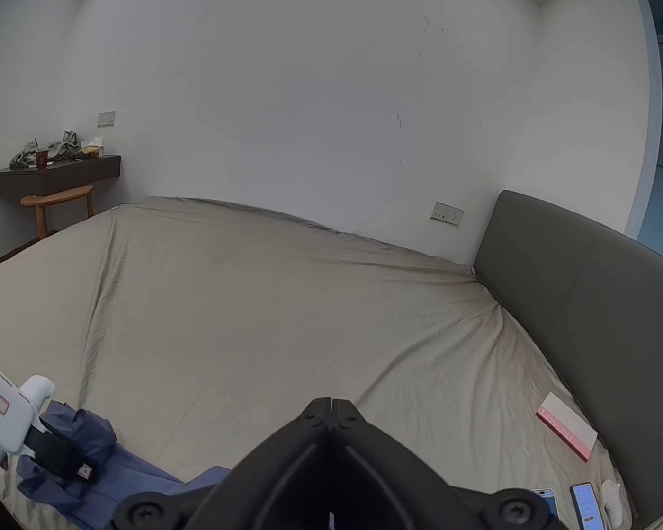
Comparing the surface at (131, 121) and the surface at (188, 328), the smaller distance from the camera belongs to the surface at (188, 328).
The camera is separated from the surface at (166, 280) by 25.9 inches.
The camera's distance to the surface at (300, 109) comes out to 48.1 inches.
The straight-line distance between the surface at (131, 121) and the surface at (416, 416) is 78.7 inches.
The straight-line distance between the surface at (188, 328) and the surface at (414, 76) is 56.8 inches.
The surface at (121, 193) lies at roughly 55.4 inches from the camera.
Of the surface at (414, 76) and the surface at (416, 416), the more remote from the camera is the surface at (414, 76).
